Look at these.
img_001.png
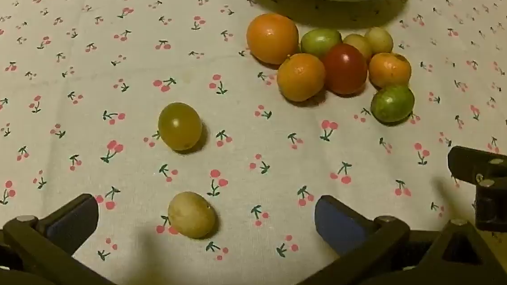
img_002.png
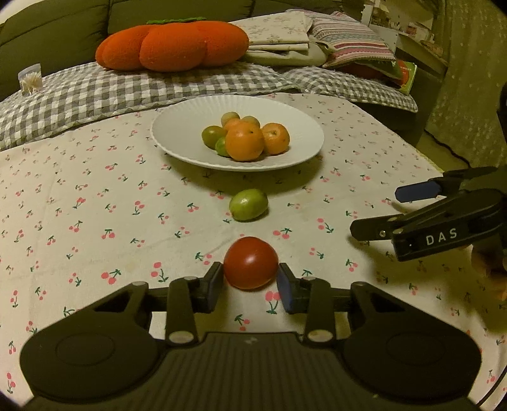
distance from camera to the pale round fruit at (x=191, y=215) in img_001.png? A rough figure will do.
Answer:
Maybe 0.18 m.
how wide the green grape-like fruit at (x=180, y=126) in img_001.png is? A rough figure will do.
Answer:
0.03 m
